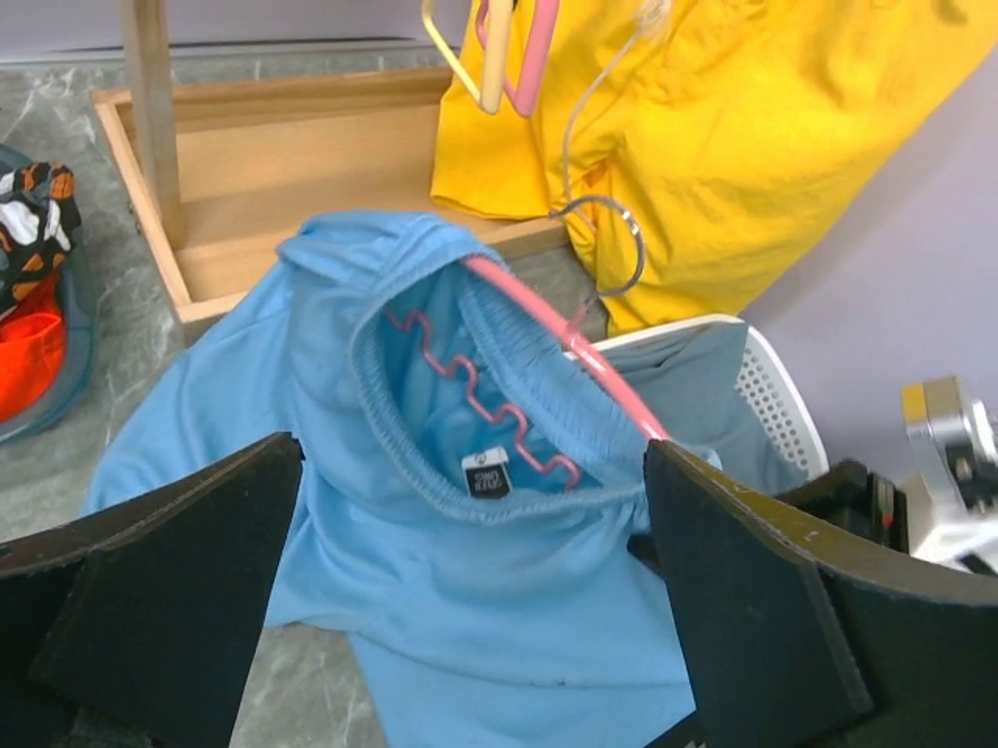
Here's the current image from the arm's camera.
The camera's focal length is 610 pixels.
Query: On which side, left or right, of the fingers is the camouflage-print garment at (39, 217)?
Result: left
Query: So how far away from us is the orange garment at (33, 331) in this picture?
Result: 42 centimeters
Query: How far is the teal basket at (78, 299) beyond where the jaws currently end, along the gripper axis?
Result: 24 centimeters
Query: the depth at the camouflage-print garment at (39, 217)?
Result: 42 centimeters
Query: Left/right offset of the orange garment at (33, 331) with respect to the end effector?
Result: left 32 centimeters
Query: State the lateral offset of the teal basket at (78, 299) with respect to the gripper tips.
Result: left 30 centimeters
